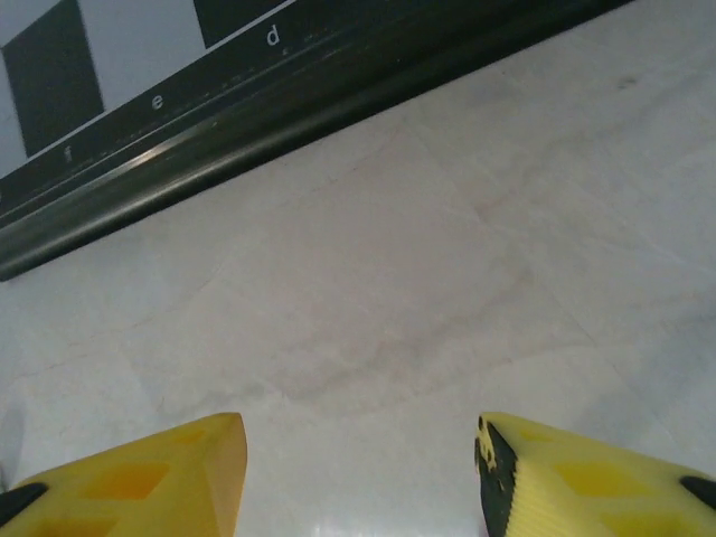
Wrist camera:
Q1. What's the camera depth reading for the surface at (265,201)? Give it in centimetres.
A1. 15.8 cm.

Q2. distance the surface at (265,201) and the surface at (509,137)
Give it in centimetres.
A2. 8.4 cm.

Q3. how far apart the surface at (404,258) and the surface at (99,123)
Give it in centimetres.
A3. 10.2 cm.

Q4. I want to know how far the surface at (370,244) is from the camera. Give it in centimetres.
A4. 14.4 cm.

